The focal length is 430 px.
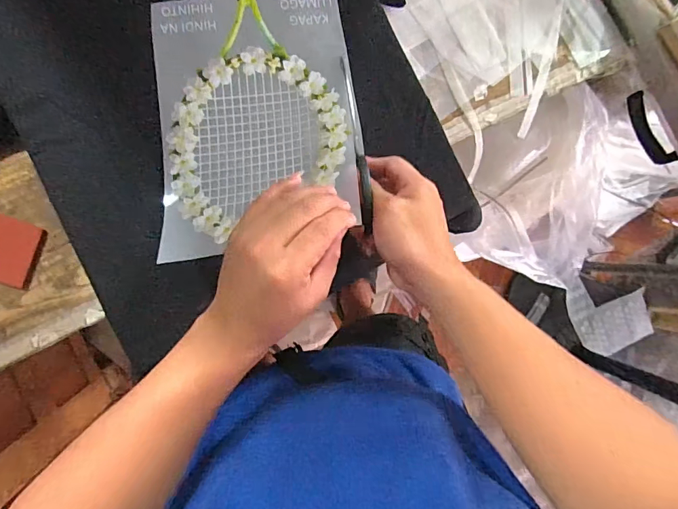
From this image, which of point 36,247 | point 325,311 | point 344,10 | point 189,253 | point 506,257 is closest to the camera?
point 189,253

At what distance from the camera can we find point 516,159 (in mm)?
960

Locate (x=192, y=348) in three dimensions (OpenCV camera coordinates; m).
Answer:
(-0.113, 0.070, 0.329)

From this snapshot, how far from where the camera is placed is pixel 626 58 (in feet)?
2.058

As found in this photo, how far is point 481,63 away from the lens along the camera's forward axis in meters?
0.586

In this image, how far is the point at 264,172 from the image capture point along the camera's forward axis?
401 mm

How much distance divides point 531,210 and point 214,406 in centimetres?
89.8

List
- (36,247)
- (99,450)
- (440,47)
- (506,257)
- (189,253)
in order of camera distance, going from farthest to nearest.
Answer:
1. (506,257)
2. (440,47)
3. (36,247)
4. (189,253)
5. (99,450)

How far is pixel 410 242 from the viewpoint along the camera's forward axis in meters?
0.342

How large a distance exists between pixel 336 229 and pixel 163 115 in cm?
23.1

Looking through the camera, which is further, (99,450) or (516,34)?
(516,34)

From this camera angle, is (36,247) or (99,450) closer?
(99,450)

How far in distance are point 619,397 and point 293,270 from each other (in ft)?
0.765

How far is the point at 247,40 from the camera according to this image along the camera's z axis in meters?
0.416

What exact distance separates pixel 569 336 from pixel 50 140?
1363 millimetres

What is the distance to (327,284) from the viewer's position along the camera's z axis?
33.9 centimetres

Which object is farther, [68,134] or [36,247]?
[36,247]

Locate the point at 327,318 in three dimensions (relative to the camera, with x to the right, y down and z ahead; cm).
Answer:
(-4.0, 18.3, 129.8)

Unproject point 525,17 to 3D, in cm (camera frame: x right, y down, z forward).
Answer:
(26.0, -33.3, 59.5)

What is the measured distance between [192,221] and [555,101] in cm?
84.0

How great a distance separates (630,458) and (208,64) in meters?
0.460

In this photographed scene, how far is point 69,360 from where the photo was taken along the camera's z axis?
97.0cm

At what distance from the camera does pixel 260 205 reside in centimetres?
33.3
